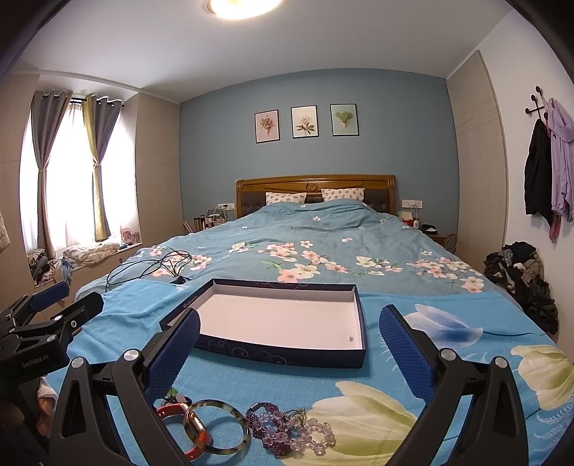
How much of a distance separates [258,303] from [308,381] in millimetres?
210

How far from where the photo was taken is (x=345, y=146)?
218.6 cm

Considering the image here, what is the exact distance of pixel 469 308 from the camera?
303 mm

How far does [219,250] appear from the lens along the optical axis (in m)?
1.10

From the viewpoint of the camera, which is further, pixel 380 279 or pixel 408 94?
pixel 408 94

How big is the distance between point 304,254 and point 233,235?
1.827 ft

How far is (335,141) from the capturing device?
2196 mm

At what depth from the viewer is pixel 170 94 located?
209.9 centimetres

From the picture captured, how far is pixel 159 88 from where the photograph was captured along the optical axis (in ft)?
6.07

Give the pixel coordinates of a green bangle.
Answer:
(217, 428)

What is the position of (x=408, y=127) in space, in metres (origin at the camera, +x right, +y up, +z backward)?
(1.347, 1.359, -1.934)

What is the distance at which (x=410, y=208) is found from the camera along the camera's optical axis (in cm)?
217.4

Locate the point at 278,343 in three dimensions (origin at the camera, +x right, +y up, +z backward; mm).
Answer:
(-14, -137, -294)

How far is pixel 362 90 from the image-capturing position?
6.378 feet

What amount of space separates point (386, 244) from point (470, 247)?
1559mm

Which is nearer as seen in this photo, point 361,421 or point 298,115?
point 361,421

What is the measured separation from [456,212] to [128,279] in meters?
3.00

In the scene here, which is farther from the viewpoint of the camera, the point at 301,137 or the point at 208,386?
the point at 301,137
